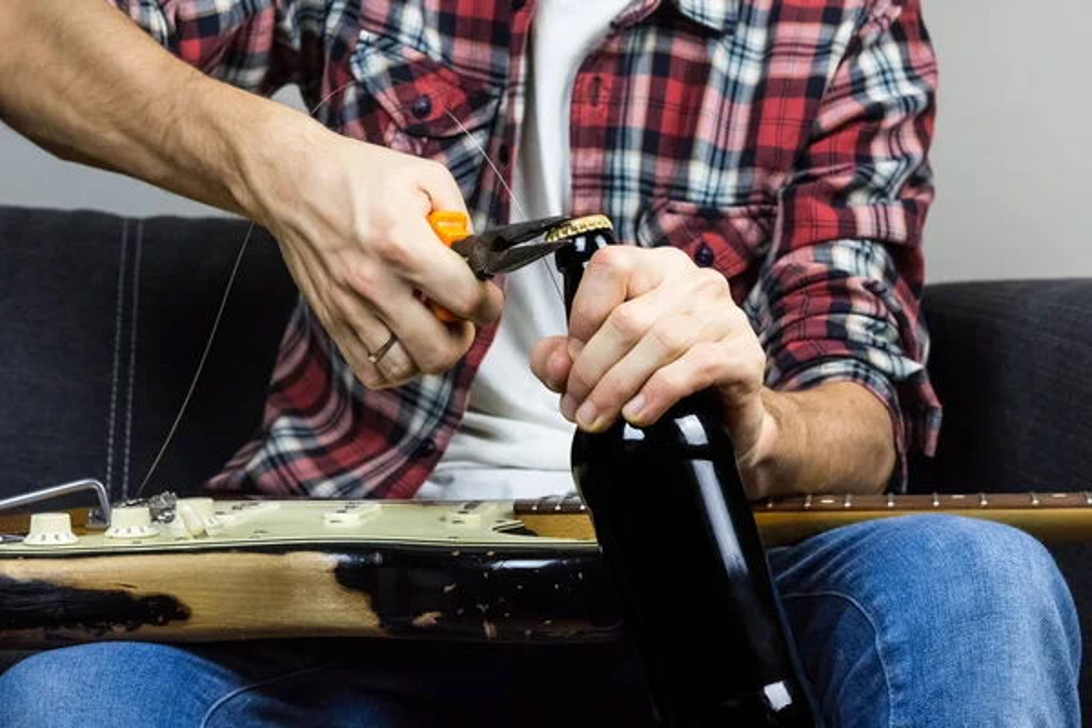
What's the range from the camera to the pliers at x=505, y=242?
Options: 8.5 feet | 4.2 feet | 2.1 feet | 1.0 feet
4.2 feet
